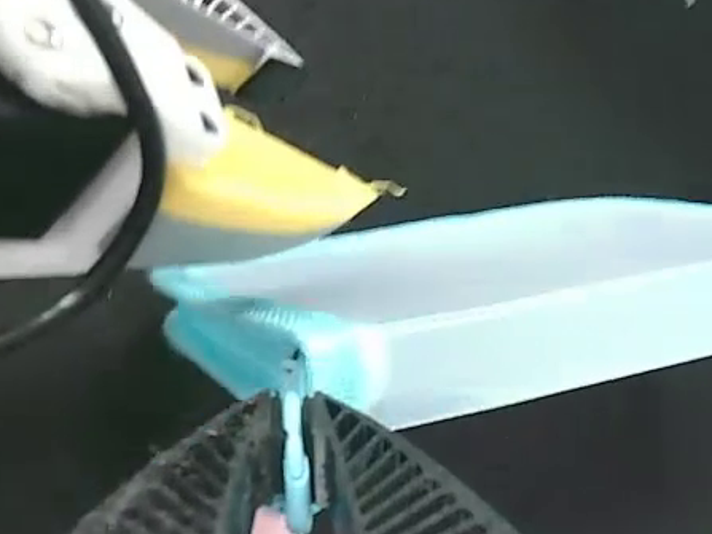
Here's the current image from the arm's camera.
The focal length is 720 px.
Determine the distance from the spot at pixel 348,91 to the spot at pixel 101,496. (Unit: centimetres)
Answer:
I get 17.5 centimetres.
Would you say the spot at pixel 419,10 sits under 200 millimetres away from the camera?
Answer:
No
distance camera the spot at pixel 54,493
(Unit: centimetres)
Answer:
About 21.5 centimetres from the camera.
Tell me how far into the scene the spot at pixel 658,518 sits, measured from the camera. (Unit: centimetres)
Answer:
Roughly 27.4 centimetres.
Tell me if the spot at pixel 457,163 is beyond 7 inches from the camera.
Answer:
Yes
